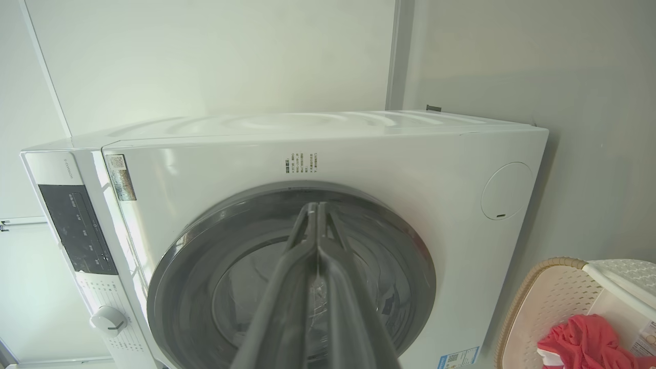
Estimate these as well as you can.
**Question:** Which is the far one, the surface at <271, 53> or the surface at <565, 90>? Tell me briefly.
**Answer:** The surface at <271, 53> lies farther out.

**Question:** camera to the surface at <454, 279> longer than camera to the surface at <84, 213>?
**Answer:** Yes

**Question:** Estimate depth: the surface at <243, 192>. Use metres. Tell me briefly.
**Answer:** 0.381m or so.

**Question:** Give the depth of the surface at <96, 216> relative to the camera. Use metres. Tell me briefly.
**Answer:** About 0.387m from the camera.

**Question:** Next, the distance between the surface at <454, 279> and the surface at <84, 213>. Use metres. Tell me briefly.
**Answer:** 0.677m or so.

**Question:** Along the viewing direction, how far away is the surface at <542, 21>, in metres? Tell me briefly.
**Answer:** Close to 0.466m.

